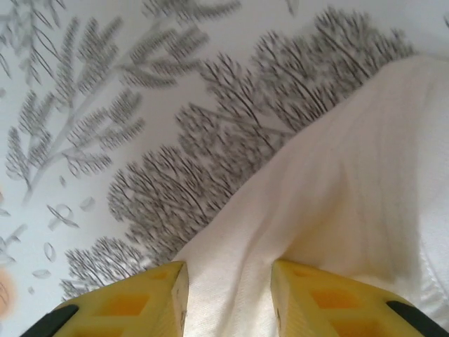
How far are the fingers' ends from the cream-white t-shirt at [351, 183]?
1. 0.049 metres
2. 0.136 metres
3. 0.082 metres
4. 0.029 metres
1.
